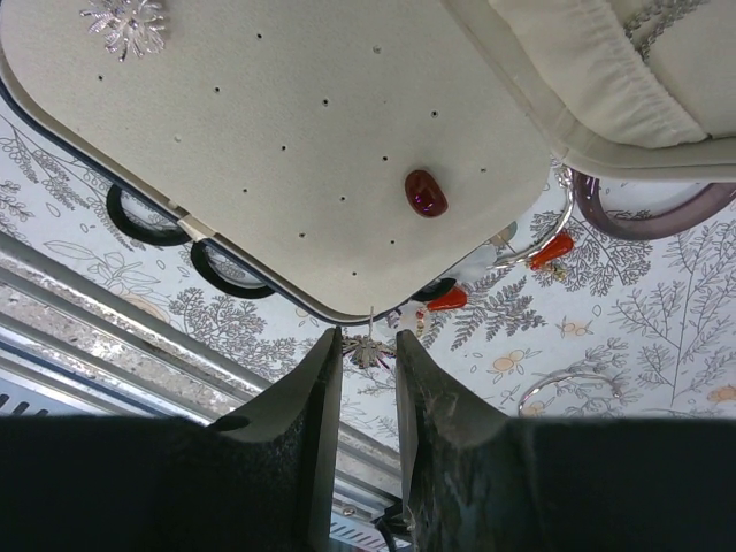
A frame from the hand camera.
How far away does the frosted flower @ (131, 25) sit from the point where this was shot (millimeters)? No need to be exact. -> About 120 millimetres from the camera.
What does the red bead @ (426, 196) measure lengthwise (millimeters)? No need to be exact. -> Probably 17 millimetres.
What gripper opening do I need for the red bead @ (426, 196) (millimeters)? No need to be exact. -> Something like 11 millimetres.
